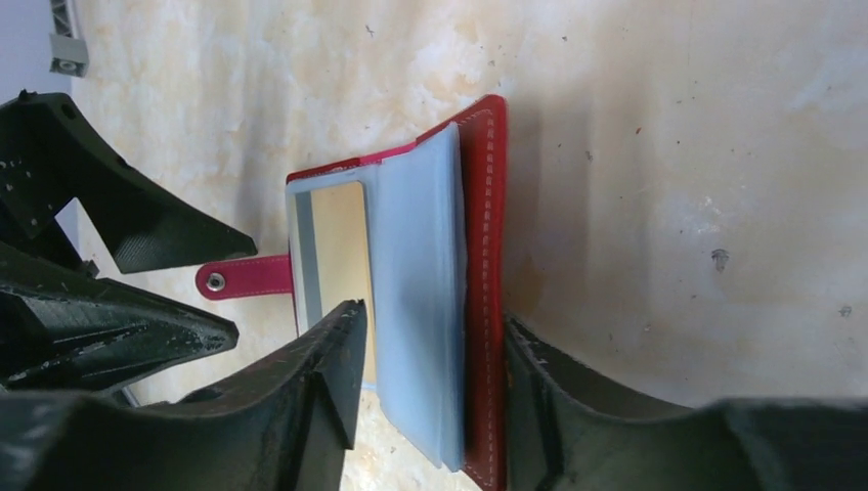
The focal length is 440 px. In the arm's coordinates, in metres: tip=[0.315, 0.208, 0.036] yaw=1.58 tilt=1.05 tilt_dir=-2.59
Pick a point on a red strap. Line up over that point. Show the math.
Red strap: at (254, 276)
Where the gripper would land: (422, 309)
Offset right in the image ~ -0.118 m
Offset up in the image ~ 0.003 m
Image right, in the arm's axes = (cos(yaw), sin(yaw)) = (cos(1.58), sin(1.58)) = (-0.009, 1.000)
Image up, in the arm's axes = (-sin(yaw), cos(yaw)) = (-1.000, -0.009)
Move = offset right * image right + offset up * image up = -0.118 * (-0.009, 1.000) + 0.003 * (-1.000, -0.009) = (-0.002, -0.118) m
Goal = tip + move = (0.315, 0.208) + (-0.002, -0.118) = (0.313, 0.090) m
Length of the move = sqrt((-0.002)**2 + (-0.118)**2) = 0.118 m
Lined up before moving (within 0.02 m)? 0.118 >= 0.02, so no
